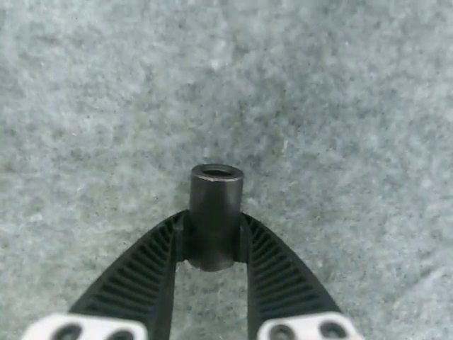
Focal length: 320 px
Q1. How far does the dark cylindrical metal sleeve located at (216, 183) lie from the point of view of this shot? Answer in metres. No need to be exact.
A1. ~0.11 m

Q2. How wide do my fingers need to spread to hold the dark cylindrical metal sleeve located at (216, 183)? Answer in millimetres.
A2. ~18 mm

